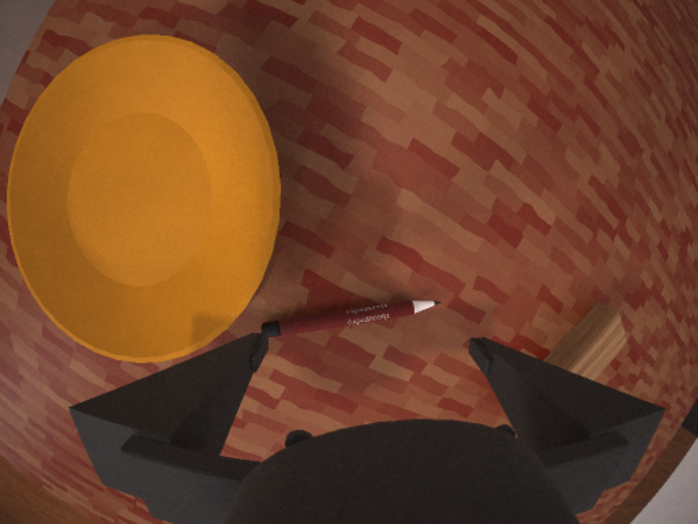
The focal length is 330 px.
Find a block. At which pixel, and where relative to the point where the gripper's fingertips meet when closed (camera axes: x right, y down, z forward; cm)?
(590,343), offset (15.1, 1.8, 3.9)

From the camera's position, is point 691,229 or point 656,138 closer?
point 656,138

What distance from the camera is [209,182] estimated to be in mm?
144

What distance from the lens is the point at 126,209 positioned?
140 millimetres

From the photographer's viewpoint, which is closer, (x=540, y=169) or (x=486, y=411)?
(x=540, y=169)

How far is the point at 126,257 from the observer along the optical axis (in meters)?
0.145

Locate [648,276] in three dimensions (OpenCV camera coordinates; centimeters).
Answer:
(25.4, 1.2, 20.4)

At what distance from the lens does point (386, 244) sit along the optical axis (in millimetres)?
167

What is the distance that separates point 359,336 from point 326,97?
4.83 inches

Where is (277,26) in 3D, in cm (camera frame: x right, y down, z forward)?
(-3.6, -11.7, 13.5)

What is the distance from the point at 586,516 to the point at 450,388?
412 millimetres

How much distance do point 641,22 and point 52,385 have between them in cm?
54.6

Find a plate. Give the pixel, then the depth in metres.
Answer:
(145,198), 0.141 metres

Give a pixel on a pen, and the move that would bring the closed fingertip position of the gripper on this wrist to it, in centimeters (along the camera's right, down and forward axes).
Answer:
(344, 318), offset (-1.1, -0.7, 2.6)

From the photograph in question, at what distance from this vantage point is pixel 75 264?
0.138m

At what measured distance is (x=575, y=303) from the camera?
194mm

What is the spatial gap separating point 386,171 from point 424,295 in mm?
68

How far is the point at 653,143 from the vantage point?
0.589ft

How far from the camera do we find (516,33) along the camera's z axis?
150 millimetres
